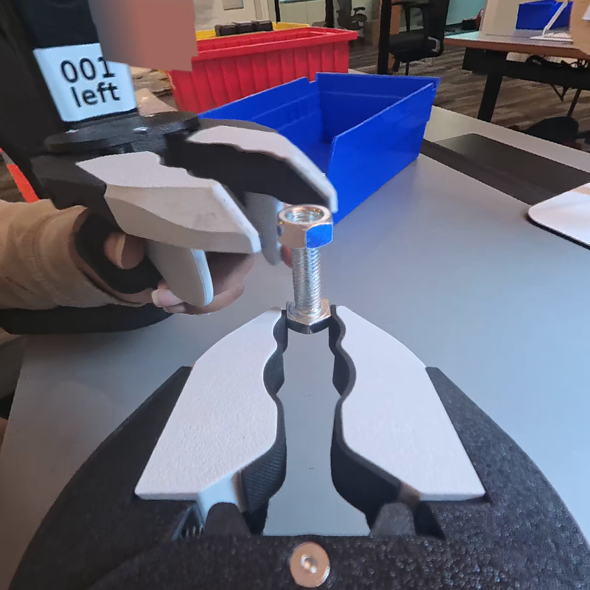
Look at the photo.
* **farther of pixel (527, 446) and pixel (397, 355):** pixel (527, 446)
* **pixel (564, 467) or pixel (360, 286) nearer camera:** pixel (564, 467)
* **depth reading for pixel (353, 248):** 37.1 centimetres
